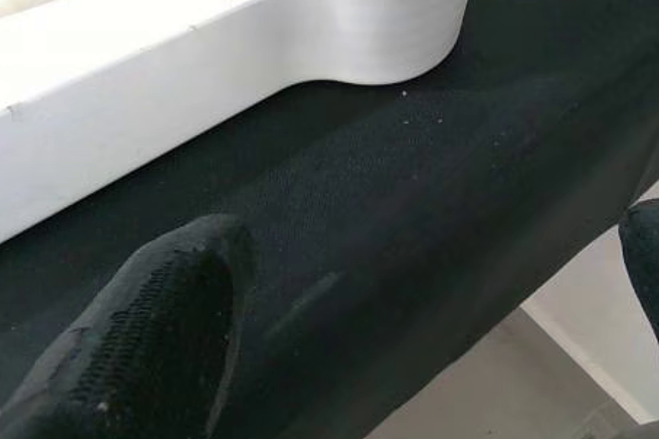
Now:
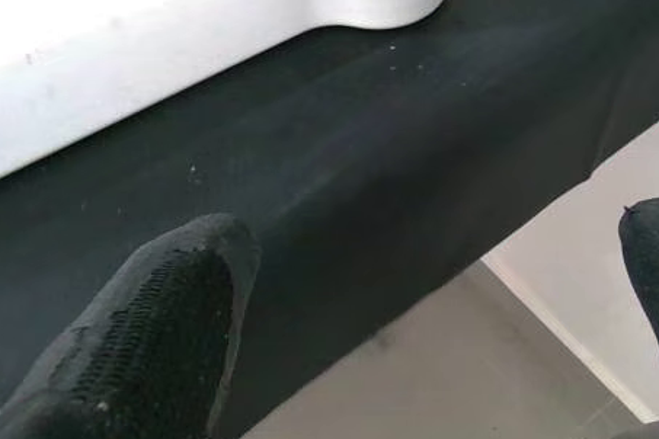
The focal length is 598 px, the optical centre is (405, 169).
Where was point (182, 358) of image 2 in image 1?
on the gripper
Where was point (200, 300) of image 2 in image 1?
on the gripper
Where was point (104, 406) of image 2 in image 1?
on the gripper
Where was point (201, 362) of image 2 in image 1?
on the gripper
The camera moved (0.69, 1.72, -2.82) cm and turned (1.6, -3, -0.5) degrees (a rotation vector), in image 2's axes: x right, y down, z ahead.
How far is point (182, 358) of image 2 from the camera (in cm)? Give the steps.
Same point in image 1: it moves with the camera, so can't triangulate
Depth by eye: about 7.2 cm
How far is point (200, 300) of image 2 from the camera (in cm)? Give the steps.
Same point in image 1: it moves with the camera, so can't triangulate
Depth by eye: about 7.8 cm
